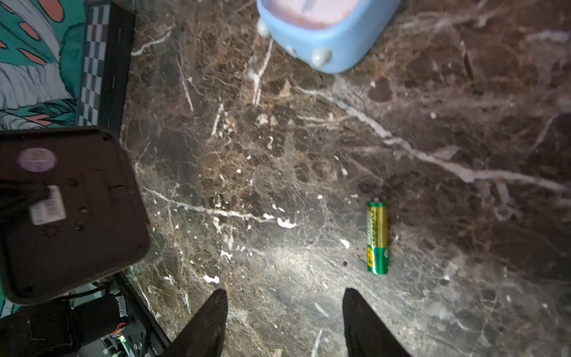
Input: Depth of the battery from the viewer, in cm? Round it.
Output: ~14 centimeters
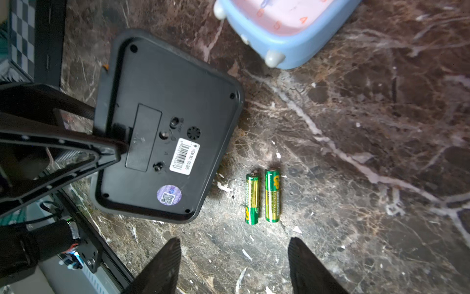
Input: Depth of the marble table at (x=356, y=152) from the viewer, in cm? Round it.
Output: ~13 centimeters
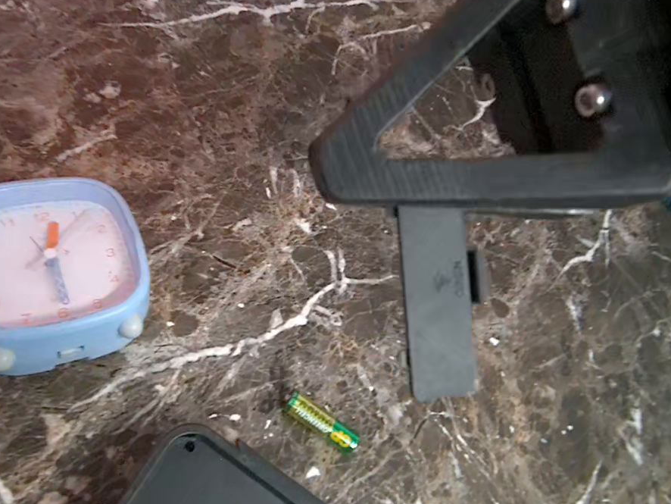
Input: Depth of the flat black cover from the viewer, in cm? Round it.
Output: ~13 centimeters
